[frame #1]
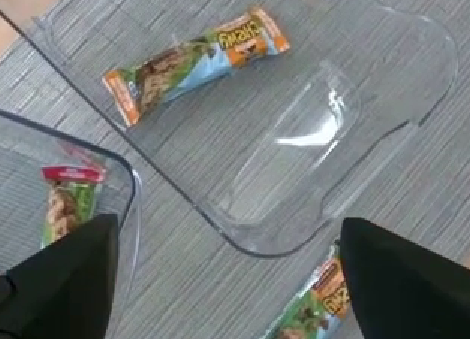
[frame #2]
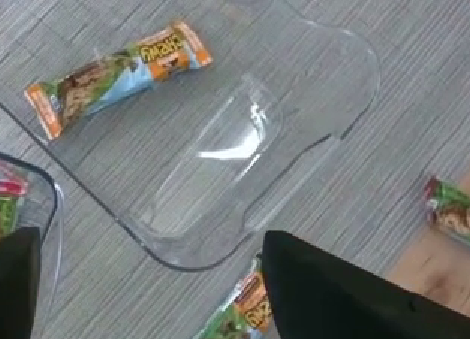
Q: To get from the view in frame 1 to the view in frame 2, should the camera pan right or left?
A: right
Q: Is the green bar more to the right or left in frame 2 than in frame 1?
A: left
